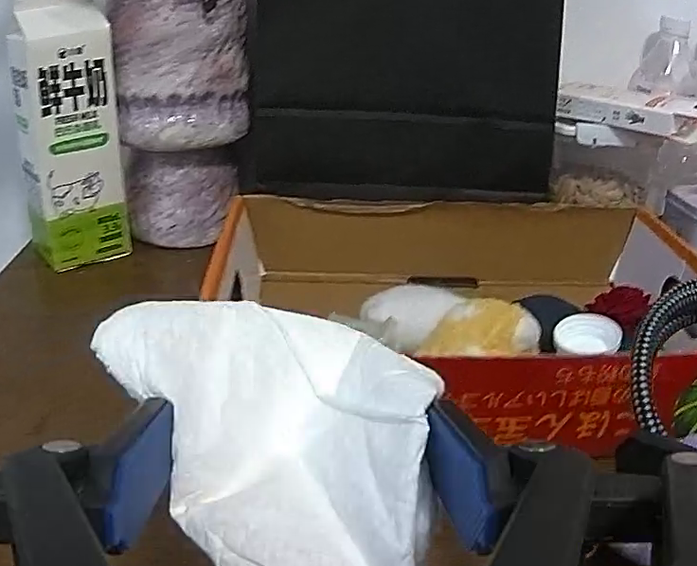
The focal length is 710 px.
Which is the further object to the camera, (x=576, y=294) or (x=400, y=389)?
(x=576, y=294)

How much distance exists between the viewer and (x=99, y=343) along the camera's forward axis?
171 millimetres

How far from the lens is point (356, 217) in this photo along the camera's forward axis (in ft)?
1.806

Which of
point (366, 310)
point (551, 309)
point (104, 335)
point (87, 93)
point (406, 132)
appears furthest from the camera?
point (406, 132)

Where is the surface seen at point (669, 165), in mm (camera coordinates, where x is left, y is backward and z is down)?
(-330, -666, -116)

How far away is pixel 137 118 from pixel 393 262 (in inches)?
9.59

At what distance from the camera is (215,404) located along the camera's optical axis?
0.496 feet

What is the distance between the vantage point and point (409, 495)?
134 mm

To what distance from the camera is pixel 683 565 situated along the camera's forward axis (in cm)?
6.8

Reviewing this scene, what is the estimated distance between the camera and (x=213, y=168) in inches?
23.91

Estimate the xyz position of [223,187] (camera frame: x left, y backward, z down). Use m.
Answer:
(0.111, -0.622, -0.085)

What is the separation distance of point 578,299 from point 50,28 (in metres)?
0.477

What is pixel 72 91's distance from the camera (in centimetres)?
52.0

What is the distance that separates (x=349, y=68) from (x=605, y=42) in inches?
11.51

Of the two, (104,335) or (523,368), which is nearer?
(104,335)

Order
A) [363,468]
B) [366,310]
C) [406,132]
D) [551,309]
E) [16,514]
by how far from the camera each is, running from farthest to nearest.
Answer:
1. [406,132]
2. [551,309]
3. [366,310]
4. [363,468]
5. [16,514]

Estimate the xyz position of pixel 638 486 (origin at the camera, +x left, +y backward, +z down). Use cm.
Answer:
(-4.5, -10.0, 3.2)

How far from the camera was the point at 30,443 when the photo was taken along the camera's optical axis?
36.9 cm

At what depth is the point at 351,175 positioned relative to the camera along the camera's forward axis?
60.3cm

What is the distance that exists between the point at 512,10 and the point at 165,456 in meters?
0.508

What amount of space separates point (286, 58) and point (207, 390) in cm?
45.7

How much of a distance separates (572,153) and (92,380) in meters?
0.449

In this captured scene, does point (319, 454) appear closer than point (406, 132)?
Yes
